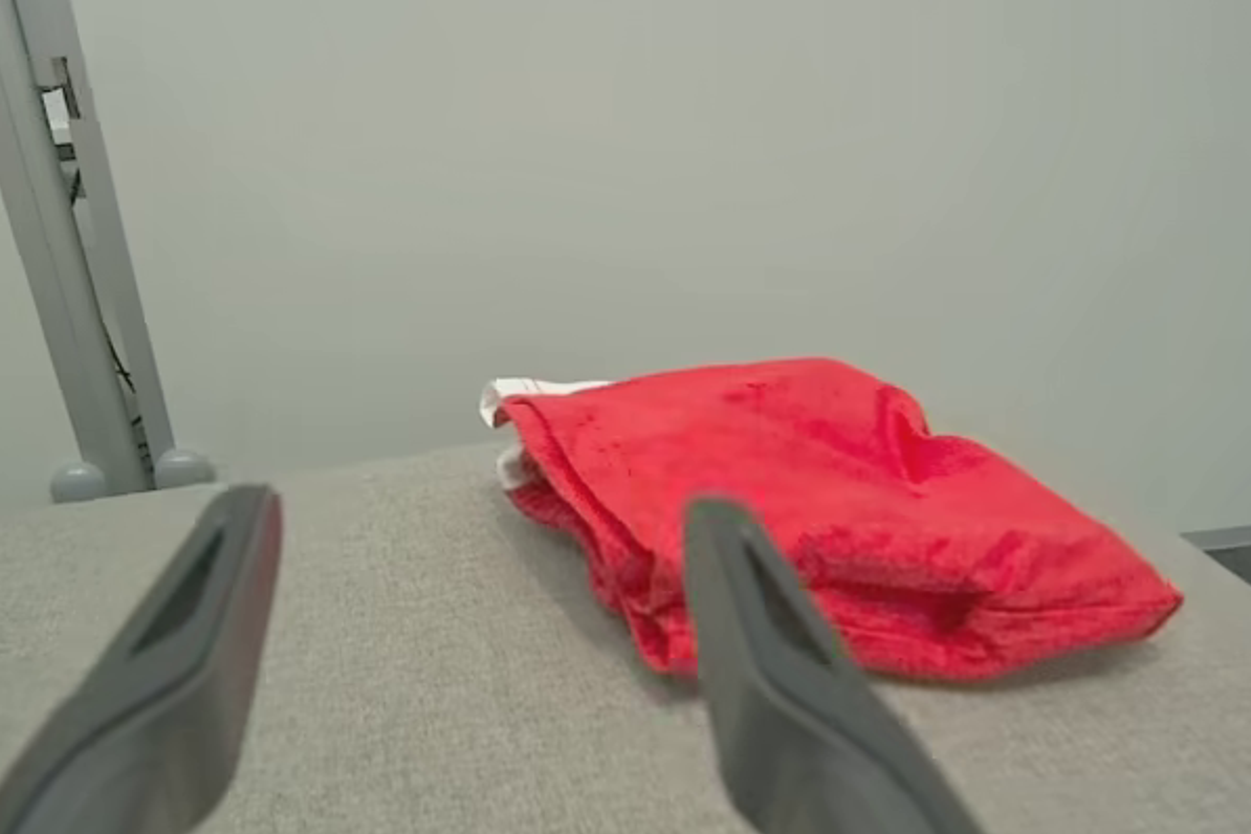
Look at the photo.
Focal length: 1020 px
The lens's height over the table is 186 millimeters.
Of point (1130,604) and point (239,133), point (1130,604) is lower.
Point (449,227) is 26 millimeters above the table.
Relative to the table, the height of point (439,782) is 0 millimeters.
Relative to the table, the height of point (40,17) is 166 millimeters.
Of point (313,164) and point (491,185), point (313,164) is higher.
